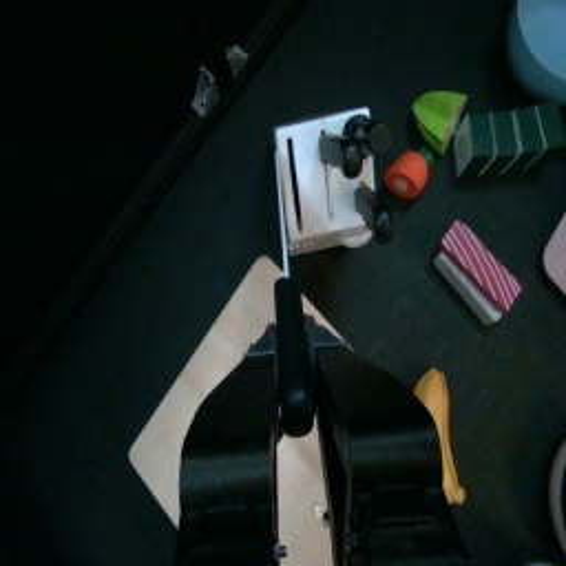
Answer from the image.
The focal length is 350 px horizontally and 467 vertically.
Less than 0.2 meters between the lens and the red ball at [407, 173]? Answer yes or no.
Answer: No
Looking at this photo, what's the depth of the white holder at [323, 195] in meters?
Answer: 0.254 meters
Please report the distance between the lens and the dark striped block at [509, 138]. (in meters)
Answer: 0.330 meters
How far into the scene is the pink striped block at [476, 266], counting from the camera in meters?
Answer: 0.318 meters
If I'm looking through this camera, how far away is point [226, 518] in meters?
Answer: 0.071 meters
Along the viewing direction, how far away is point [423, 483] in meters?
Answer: 0.073 meters
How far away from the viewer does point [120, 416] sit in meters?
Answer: 0.357 meters
